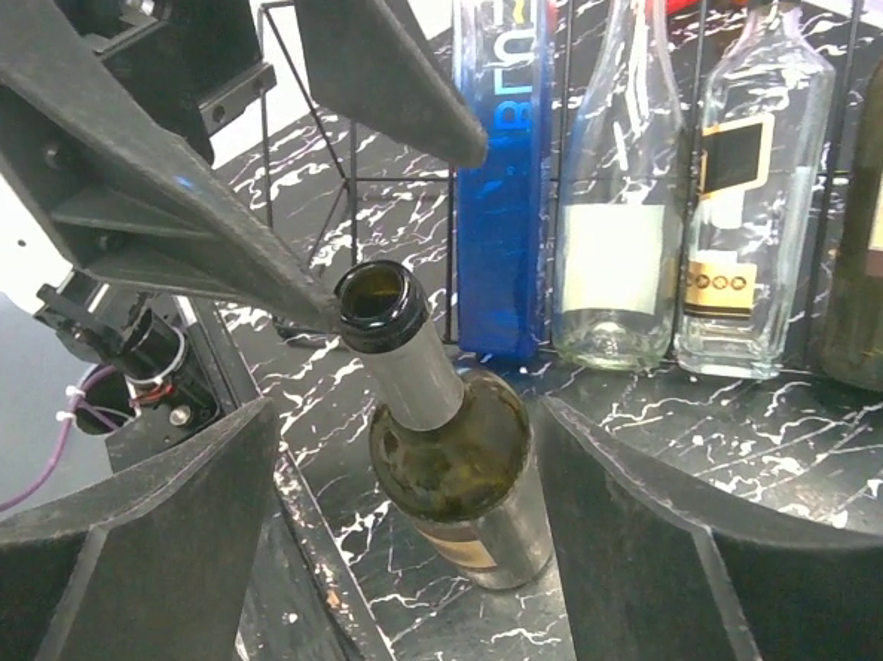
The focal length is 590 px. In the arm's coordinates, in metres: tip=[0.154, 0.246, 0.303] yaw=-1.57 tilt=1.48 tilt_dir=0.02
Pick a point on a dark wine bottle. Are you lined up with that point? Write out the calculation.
Dark wine bottle: at (854, 331)
Going straight down, the gripper lands at: (524, 610)
Error right in the picture: about 0.225 m
Error up in the picture: about 0.137 m
Picture right, in the arm's axes = (cos(yaw), sin(yaw)) = (cos(-1.57), sin(-1.57)) = (0.001, -1.000)
Picture up, in the arm's axes = (-sin(yaw), cos(yaw)) = (1.000, 0.001)
Move = error right * picture right + error up * picture up = 0.225 * (0.001, -1.000) + 0.137 * (1.000, 0.001) = (0.137, -0.225) m
Target = tip + move = (0.154, 0.246) + (0.137, -0.225) = (0.291, 0.021) m
Length of the move = sqrt(0.137^2 + (-0.225)^2) = 0.263 m
Lined up (within 0.02 m)? 0.263 >= 0.02, so no
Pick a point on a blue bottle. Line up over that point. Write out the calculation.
Blue bottle: at (504, 9)
Going straight down, the gripper lands at: (524, 610)
Error right in the picture: about 0.046 m (measured in the arm's xy plane; from this camera angle, the point appears left of the landing spot)
Error up in the picture: about 0.309 m
Picture right, in the arm's axes = (cos(yaw), sin(yaw)) = (cos(-1.57), sin(-1.57)) = (0.001, -1.000)
Picture up, in the arm's axes = (-sin(yaw), cos(yaw)) = (1.000, 0.001)
Move = error right * picture right + error up * picture up = 0.046 * (0.001, -1.000) + 0.309 * (1.000, 0.001) = (0.309, -0.046) m
Target = tip + move = (0.154, 0.246) + (0.309, -0.046) = (0.463, 0.200) m
Length of the move = sqrt(0.309^2 + (-0.046)^2) = 0.312 m
Already lined up (within 0.02 m)? 0.312 >= 0.02, so no
